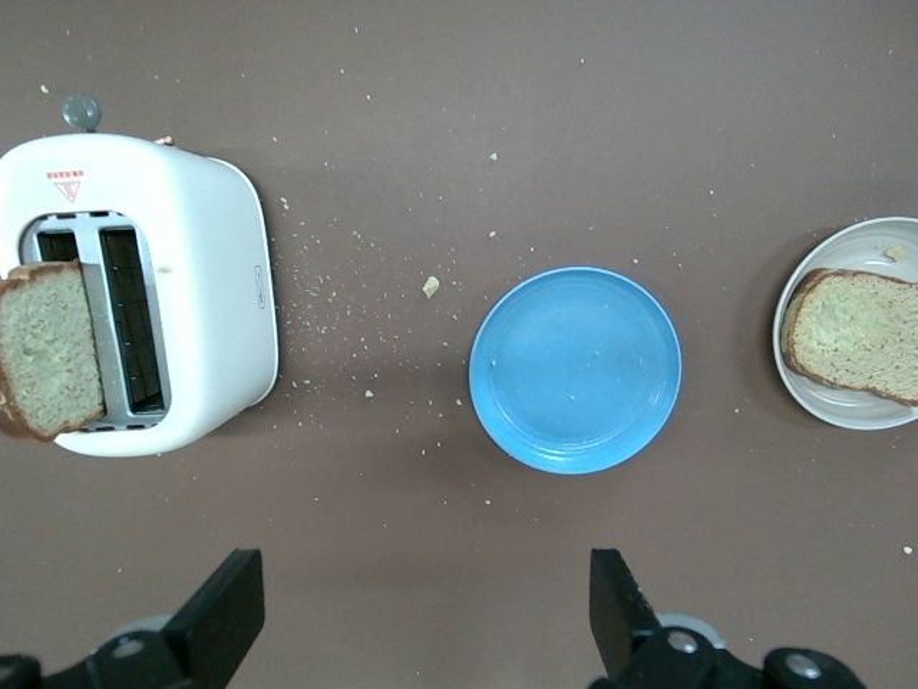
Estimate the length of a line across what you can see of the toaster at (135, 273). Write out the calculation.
Actual size ~ 21.4 cm
Endpoints: (120, 135), (156, 453)
Size in pixels = sqrt((156 - 120)**2 + (453 - 135)**2) = 320 px
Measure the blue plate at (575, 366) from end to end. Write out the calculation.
Actual size ~ 19.7 cm
Endpoints: (469, 370), (680, 370)
Size in pixels = 680 - 469 = 211 px
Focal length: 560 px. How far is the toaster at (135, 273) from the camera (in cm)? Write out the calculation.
Depth = focal length * actual size / size in pixels = 560 * 21.4 / 320 = 37.5 cm
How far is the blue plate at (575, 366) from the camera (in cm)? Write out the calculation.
Depth = focal length * actual size / size in pixels = 560 * 19.7 / 211 = 52.3 cm
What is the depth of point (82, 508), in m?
0.571
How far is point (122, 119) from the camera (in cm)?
50.1
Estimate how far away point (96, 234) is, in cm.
36.5
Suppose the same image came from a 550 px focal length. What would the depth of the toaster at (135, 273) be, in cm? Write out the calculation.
Depth = focal length * actual size / size in pixels = 550 * 21.4 / 320 = 36.8 cm
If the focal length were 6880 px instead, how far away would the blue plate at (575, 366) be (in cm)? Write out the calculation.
Depth = focal length * actual size / size in pixels = 6880 * 19.7 / 211 = 642.4 cm
